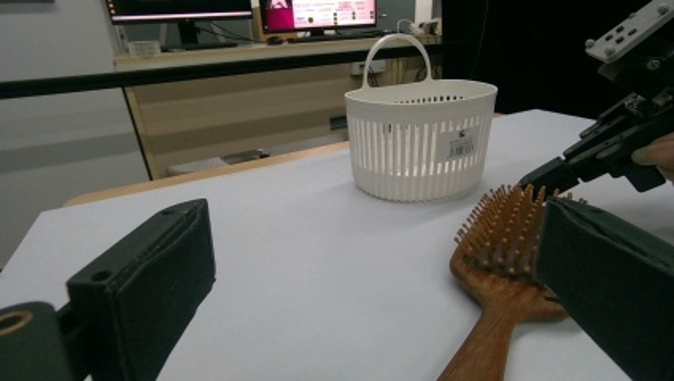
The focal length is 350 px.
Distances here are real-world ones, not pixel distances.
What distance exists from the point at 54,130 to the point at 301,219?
4.128 feet

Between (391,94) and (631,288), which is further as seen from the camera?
(391,94)

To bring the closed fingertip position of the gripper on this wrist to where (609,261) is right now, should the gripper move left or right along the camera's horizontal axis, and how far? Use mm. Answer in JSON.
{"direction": "right", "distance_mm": 45}

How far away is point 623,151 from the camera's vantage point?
9.37 inches

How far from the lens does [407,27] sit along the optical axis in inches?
75.33

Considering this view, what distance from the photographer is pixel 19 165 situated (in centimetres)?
114.9

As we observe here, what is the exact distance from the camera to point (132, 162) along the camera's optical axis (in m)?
1.30

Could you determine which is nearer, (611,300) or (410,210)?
(611,300)

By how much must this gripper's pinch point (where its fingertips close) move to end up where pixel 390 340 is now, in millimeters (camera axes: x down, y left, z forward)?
(79, -21, 84)

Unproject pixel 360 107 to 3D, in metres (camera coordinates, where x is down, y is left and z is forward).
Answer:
(-0.079, -0.021, 0.328)

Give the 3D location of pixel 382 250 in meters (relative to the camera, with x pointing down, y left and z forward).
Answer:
(0.048, -0.036, 0.279)

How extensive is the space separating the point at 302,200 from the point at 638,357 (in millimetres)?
320

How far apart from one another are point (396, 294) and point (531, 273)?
8.4 cm

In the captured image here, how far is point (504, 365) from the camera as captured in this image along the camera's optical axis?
0.16m

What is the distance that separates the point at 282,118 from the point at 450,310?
1.43 meters

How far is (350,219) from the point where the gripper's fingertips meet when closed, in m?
0.21

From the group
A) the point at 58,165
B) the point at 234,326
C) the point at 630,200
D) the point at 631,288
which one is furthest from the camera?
the point at 58,165

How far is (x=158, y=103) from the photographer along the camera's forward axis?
1.29 meters

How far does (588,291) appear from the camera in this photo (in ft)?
0.24

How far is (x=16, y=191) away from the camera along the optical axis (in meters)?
1.17

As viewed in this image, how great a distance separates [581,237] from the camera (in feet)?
0.25

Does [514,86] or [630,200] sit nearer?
[630,200]

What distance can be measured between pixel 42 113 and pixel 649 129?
150.0 cm

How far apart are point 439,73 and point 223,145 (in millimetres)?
1101

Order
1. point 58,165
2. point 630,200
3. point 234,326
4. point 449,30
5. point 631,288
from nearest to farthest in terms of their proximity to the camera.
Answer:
1. point 631,288
2. point 234,326
3. point 630,200
4. point 58,165
5. point 449,30

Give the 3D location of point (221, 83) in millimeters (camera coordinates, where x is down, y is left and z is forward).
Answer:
(-426, 459, 1364)

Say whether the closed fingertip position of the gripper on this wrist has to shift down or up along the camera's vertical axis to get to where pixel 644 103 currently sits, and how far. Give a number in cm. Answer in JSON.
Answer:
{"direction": "up", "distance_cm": 7.0}
